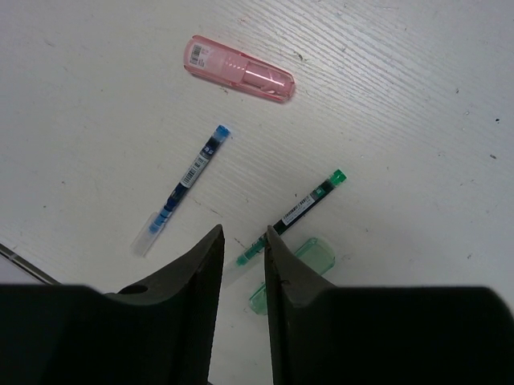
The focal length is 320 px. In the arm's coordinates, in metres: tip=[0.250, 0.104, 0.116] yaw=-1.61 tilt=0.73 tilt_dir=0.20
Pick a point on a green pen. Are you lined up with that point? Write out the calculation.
Green pen: pixel (302, 210)
Spot straight below the gripper: (277, 194)
Error right in the image: about 0.021 m
Error up in the image: about -0.010 m
Image right, in the arm's axes = (cos(yaw), sin(yaw)) = (cos(-1.61), sin(-1.61)) = (-0.039, -0.999)
Image up, in the arm's axes = (-sin(yaw), cos(yaw)) = (0.999, -0.039)
Move = error right * image right + error up * image up = 0.021 * (-0.039, -0.999) + (-0.010) * (0.999, -0.039) = (-0.011, -0.021) m
Goal = tip + move = (0.250, 0.104) + (-0.011, -0.021) = (0.239, 0.083) m
Length of the move = sqrt((-0.011)^2 + (-0.021)^2) = 0.024 m
Lined up (within 0.02 m)? 0.024 >= 0.02, so no
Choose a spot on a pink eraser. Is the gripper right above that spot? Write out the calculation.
Pink eraser: pixel (239, 69)
Spot straight below the gripper: (277, 194)
Error right in the image: about -0.027 m
Error up in the image: about 0.094 m
Image right, in the arm's axes = (cos(yaw), sin(yaw)) = (cos(-1.61), sin(-1.61)) = (-0.039, -0.999)
Image up, in the arm's axes = (-sin(yaw), cos(yaw)) = (0.999, -0.039)
Move = error right * image right + error up * image up = -0.027 * (-0.039, -0.999) + 0.094 * (0.999, -0.039) = (0.095, 0.023) m
Goal = tip + move = (0.250, 0.104) + (0.095, 0.023) = (0.345, 0.127) m
Length of the move = sqrt(0.095^2 + 0.023^2) = 0.098 m
Lined up (within 0.02 m)? 0.098 >= 0.02, so no
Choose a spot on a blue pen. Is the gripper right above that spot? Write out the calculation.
Blue pen: pixel (186, 180)
Spot straight below the gripper: (277, 194)
Error right in the image: about -0.073 m
Error up in the image: about 0.010 m
Image right, in the arm's axes = (cos(yaw), sin(yaw)) = (cos(-1.61), sin(-1.61)) = (-0.039, -0.999)
Image up, in the arm's axes = (-sin(yaw), cos(yaw)) = (0.999, -0.039)
Move = error right * image right + error up * image up = -0.073 * (-0.039, -0.999) + 0.010 * (0.999, -0.039) = (0.013, 0.073) m
Goal = tip + move = (0.250, 0.104) + (0.013, 0.073) = (0.263, 0.177) m
Length of the move = sqrt(0.013^2 + 0.073^2) = 0.074 m
Lined up (within 0.02 m)? 0.074 >= 0.02, so no
